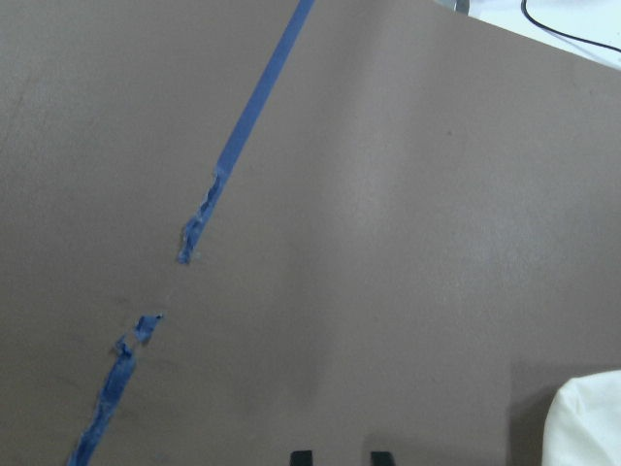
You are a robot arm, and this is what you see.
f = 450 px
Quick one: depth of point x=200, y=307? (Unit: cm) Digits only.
22.3
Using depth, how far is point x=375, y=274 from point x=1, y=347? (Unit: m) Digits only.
0.181
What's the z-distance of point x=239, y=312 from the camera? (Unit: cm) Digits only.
22.4
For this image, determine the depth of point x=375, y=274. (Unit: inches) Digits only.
9.6
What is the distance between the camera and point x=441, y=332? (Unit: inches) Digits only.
9.2
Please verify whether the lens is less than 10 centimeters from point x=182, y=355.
no
